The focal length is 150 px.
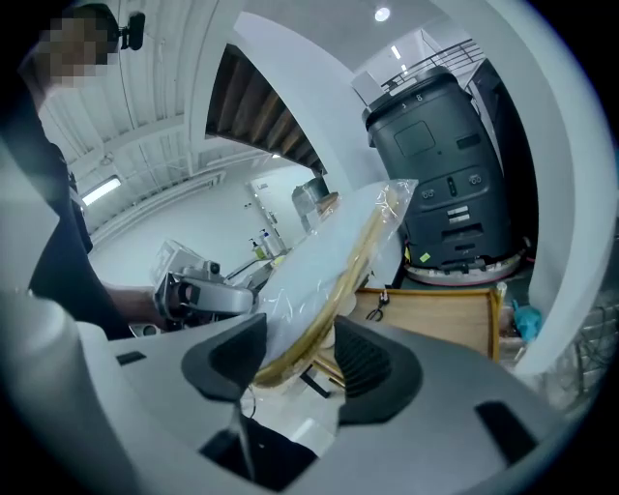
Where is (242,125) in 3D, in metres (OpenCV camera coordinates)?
(-0.869, -1.756, 1.643)

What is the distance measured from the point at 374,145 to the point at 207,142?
2300 millimetres

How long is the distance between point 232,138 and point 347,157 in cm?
204.4

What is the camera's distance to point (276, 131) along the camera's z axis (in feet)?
6.004

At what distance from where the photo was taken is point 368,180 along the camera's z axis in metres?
0.787

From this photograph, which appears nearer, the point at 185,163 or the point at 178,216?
the point at 185,163

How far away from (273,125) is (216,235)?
2.348 m

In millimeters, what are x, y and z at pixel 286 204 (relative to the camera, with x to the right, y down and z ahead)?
(-433, -1148, 3784)

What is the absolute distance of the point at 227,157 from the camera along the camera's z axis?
7.677 feet

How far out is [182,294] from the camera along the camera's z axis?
0.477 feet

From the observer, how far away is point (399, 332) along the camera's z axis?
2.30 inches

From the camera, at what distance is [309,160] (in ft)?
8.256

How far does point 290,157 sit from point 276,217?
1.553 metres

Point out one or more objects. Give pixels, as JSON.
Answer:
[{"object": "slippers", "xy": [327, 276]}]

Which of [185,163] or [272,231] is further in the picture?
[272,231]

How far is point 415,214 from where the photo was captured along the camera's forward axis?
62.4cm

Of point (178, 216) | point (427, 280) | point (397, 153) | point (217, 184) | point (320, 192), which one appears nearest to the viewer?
point (397, 153)

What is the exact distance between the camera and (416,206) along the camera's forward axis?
602 millimetres
